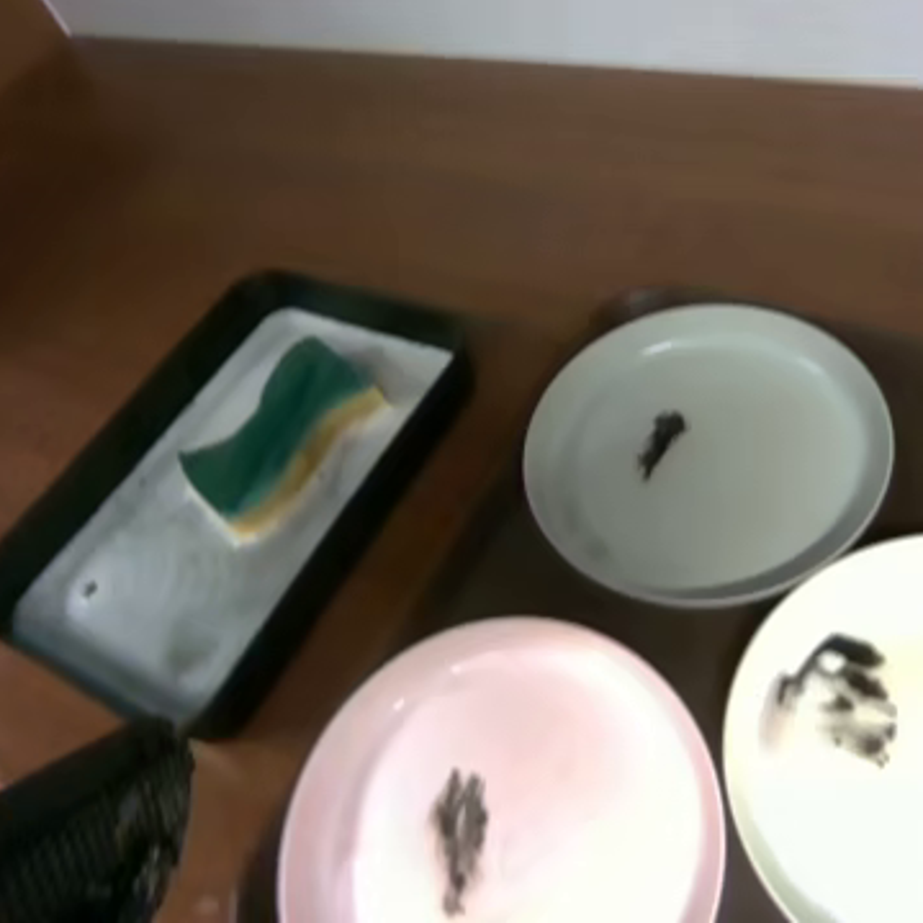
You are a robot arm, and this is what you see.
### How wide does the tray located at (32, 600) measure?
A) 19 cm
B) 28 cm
B

